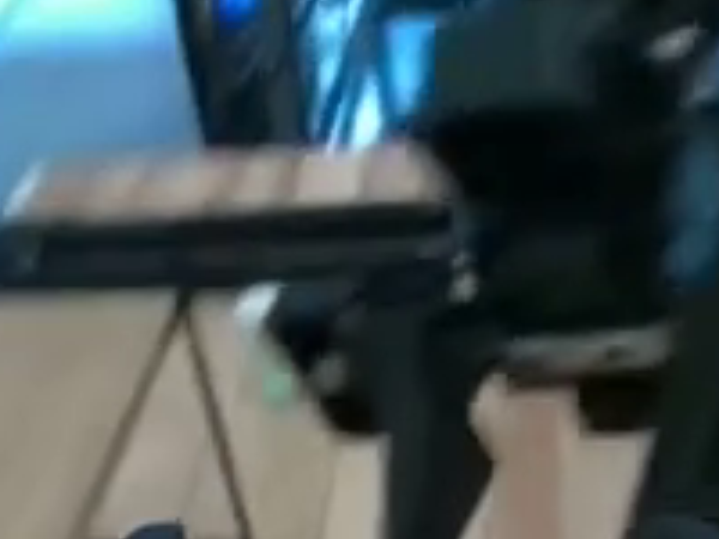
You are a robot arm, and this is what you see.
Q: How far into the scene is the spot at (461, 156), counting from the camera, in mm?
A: About 299 millimeters from the camera.
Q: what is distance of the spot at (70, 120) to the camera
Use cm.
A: Roughly 295.5 centimeters from the viewpoint.
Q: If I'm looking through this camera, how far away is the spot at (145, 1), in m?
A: Looks like 3.619 meters.
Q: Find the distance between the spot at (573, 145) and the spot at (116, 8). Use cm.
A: Just about 348.6 centimeters.
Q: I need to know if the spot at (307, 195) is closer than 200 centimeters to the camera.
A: yes
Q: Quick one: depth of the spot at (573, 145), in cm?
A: Looks like 29.3 centimeters.
